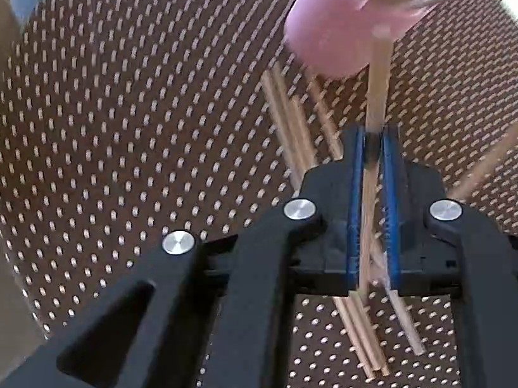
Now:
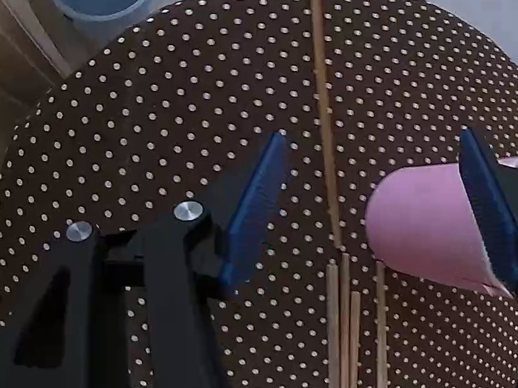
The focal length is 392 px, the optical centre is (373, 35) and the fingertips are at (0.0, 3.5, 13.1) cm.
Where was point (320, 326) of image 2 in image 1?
[270, 134]
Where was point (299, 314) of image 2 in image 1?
[248, 125]
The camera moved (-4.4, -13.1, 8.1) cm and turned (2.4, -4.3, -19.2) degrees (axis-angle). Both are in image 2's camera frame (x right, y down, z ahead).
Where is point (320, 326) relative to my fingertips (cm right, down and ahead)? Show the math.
Same point in image 1: (270, 134)
Lens distortion: too large to triangulate
Depth ≈ 20.3 cm
Right of the camera ≈ -3.5 cm
Down from the camera ≈ 19.2 cm
Offset = (right, down, depth) - fingertips = (-3.5, 19.2, 20.3) - (0.0, 3.5, 13.1) = (-3.5, 15.7, 7.2) cm
Between the fingers? no
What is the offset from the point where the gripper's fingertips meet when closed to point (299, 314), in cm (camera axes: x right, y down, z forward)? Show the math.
Same point in image 1: (248, 125)
Lens distortion: too large to triangulate
Depth ≈ 20.0 cm
Right of the camera ≈ -4.7 cm
Down from the camera ≈ 17.8 cm
Offset = (right, down, depth) - fingertips = (-4.7, 17.8, 20.0) - (0.0, 3.5, 13.1) = (-4.7, 14.3, 6.9) cm
Between the fingers? no
